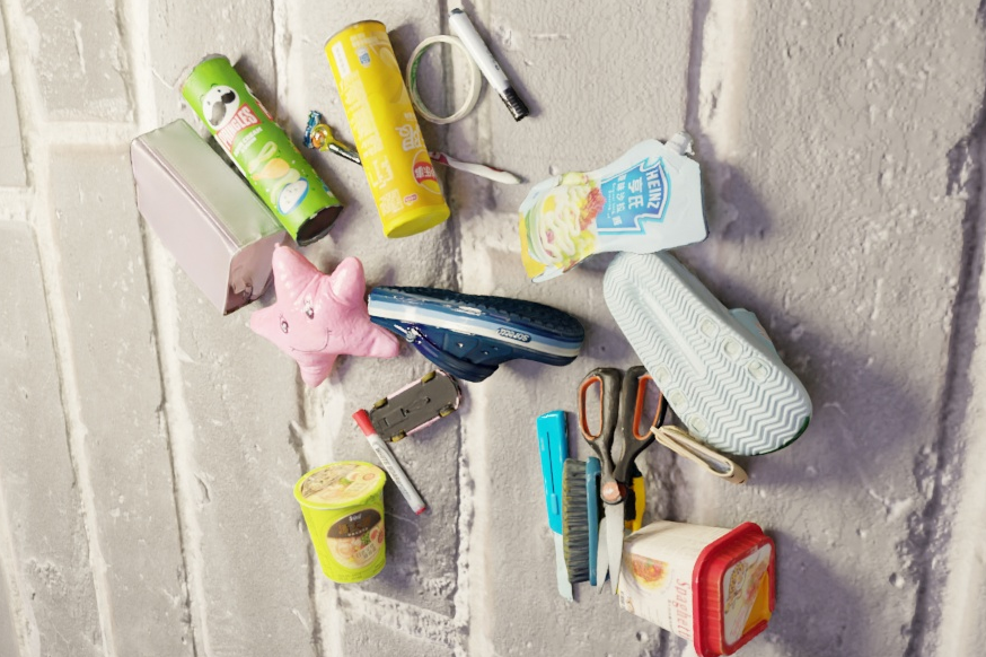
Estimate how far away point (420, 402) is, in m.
1.18
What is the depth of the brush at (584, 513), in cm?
108.5
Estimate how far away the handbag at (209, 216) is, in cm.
126.0
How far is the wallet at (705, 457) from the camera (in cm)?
96.3
